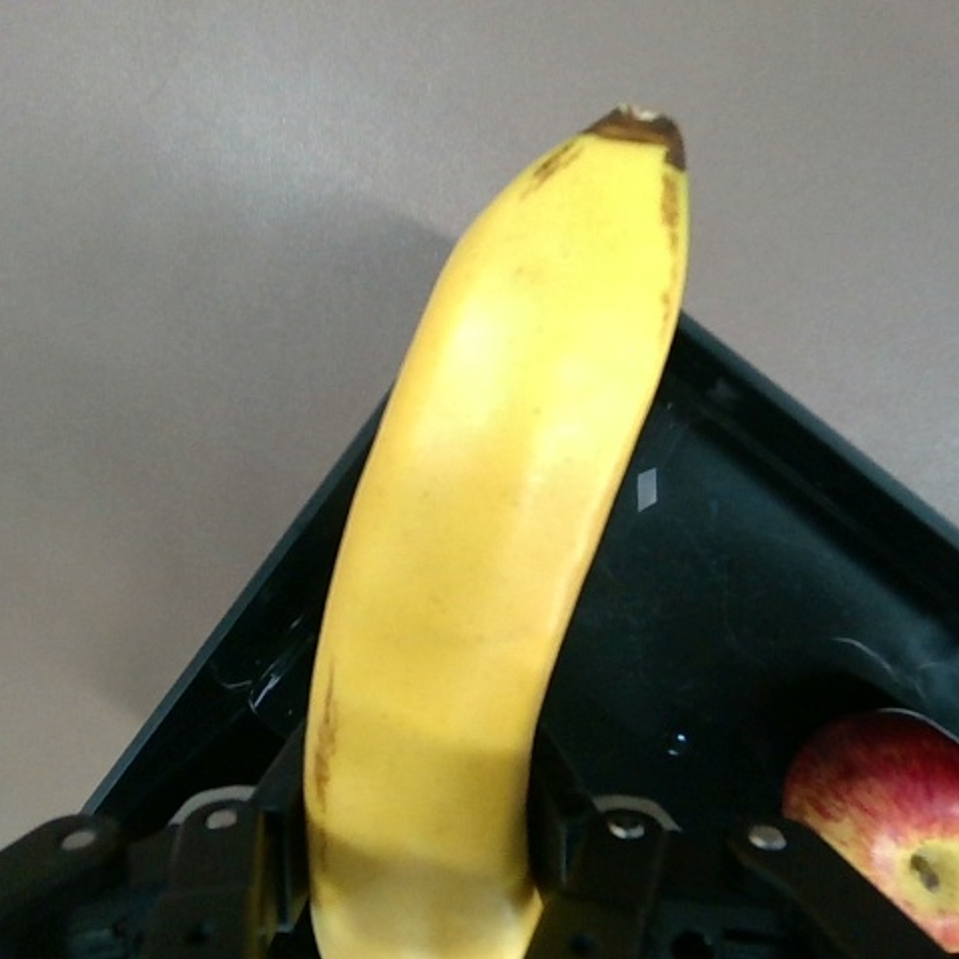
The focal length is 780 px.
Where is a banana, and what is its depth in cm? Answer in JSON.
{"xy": [530, 372], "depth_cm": 10.0}
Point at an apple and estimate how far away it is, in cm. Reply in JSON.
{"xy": [943, 833], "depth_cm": 24.3}
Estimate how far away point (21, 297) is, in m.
0.330
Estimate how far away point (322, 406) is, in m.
0.317
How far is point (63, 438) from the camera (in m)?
0.337
